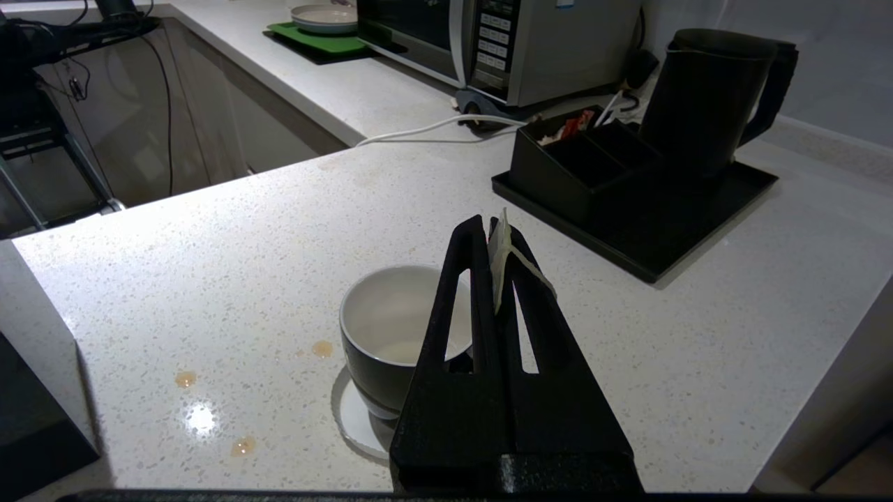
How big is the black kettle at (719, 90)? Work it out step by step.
Actual size ≈ 17.9 cm
Endpoints: (691, 174), (739, 33)
Size in pixels = √((739 − 691)² + (174 − 33)²) = 149 px
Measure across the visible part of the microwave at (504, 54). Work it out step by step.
Actual size ≈ 49.8 cm
Endpoints: (382, 54), (630, 54)
Size in pixels = 630 − 382 = 248 px
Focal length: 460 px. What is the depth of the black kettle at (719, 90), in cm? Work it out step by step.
Depth = focal length × actual size / size in pixels = 460 × 17.9 / 149 = 55.3 cm
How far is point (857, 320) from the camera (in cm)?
45.2
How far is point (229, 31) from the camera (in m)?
1.149
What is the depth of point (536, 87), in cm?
77.2
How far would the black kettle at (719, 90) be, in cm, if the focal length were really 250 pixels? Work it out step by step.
Depth = focal length × actual size / size in pixels = 250 × 17.9 / 149 = 30.0 cm
